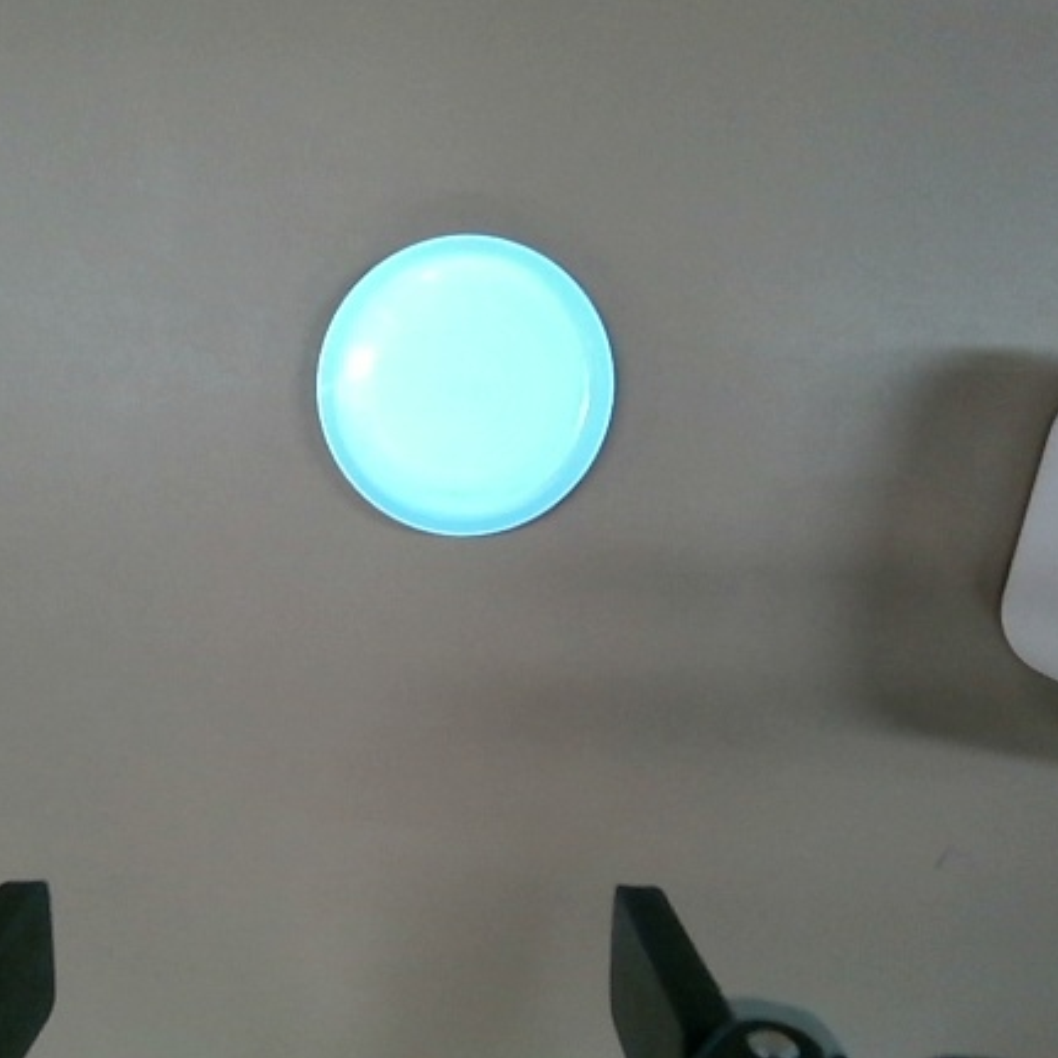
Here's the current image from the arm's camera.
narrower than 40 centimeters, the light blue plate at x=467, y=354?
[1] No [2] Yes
[2] Yes
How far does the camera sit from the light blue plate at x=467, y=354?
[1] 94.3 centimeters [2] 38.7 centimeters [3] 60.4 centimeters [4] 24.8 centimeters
[3] 60.4 centimeters
